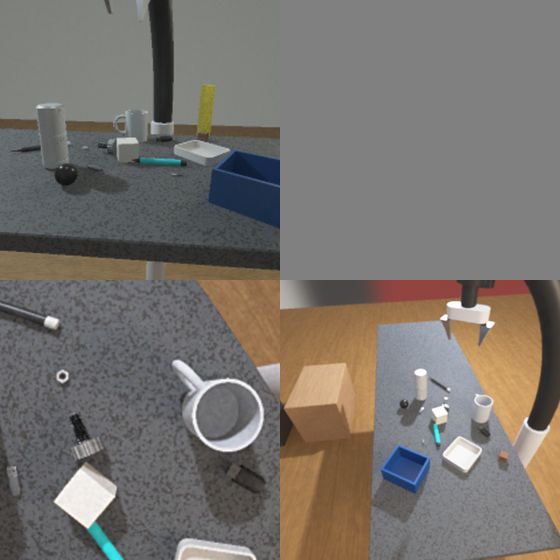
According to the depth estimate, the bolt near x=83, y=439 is 426 mm from the camera.
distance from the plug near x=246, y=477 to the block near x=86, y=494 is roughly 181 mm
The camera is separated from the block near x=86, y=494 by 410 mm.
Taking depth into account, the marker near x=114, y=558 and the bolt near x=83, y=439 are 146 mm apart.
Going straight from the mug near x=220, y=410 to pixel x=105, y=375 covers 136 mm.
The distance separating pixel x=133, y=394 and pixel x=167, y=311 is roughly 103 mm.
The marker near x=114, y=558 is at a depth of 449 mm.
